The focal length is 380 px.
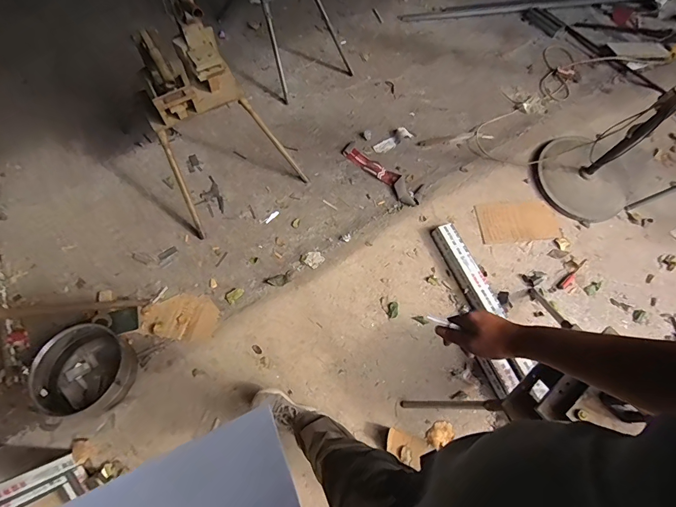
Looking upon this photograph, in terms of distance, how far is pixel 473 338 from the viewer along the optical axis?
58.2 cm

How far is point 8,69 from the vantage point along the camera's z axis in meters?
1.92

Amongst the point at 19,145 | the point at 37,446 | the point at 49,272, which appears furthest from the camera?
the point at 19,145

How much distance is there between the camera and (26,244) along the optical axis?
1560 mm

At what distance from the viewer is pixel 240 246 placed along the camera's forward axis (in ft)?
5.14

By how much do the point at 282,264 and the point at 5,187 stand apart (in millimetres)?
1232

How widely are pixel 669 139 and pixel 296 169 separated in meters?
1.78

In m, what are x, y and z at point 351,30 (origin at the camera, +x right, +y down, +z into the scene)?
(0.075, -1.178, 2.008)

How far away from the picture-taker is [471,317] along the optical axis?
1.960 ft

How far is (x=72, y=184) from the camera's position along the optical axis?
1.68m

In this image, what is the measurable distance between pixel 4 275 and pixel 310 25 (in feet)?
6.00

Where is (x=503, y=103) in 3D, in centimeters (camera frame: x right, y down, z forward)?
(83.8, -75.4, 189.6)

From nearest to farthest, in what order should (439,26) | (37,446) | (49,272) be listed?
(37,446) < (49,272) < (439,26)

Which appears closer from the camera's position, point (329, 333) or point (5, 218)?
point (329, 333)

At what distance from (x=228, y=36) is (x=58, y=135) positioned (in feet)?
3.17

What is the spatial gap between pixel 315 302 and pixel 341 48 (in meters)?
1.38

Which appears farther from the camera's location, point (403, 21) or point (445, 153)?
point (403, 21)

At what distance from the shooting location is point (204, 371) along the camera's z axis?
4.396 ft

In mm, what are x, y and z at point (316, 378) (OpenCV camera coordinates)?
(-76, 447, 1356)

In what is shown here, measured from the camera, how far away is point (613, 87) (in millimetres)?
1911

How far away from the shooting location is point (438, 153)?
175.9 centimetres

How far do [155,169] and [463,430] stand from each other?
1.63 m

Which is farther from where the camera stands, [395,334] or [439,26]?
[439,26]
